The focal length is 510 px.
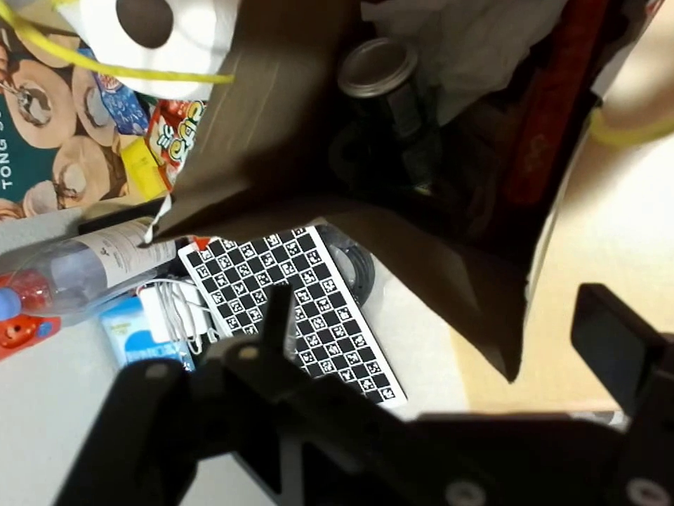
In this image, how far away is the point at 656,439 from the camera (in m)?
0.081

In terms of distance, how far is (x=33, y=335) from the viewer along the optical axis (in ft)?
1.912

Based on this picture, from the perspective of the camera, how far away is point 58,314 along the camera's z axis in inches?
22.09

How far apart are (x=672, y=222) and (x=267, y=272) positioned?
0.452 metres

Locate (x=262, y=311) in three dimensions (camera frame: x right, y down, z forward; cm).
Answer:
(-9.6, 7.6, 67.1)

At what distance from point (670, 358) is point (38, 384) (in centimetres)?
78.5

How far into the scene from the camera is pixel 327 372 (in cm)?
67.3

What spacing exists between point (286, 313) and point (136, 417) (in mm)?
51

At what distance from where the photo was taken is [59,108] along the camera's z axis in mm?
624

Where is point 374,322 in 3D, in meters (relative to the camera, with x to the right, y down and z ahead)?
(0.049, 0.091, 0.671)

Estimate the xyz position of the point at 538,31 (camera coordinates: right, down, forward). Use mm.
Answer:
(127, -139, 322)

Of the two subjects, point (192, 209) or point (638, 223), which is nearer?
point (192, 209)

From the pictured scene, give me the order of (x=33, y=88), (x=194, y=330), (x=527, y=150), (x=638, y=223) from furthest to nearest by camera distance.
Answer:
1. (x=194, y=330)
2. (x=33, y=88)
3. (x=638, y=223)
4. (x=527, y=150)

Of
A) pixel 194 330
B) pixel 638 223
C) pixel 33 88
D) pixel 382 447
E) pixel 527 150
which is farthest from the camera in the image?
pixel 194 330

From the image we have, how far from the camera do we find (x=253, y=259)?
647 millimetres

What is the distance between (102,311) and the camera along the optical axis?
704mm

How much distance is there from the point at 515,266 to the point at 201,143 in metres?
0.241

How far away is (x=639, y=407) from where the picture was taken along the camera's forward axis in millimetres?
91

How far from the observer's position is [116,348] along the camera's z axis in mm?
787

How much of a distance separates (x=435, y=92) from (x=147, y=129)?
1.548 feet

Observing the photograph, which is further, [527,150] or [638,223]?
[638,223]

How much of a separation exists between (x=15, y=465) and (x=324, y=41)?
692 millimetres

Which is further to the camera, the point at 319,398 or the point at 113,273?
the point at 113,273
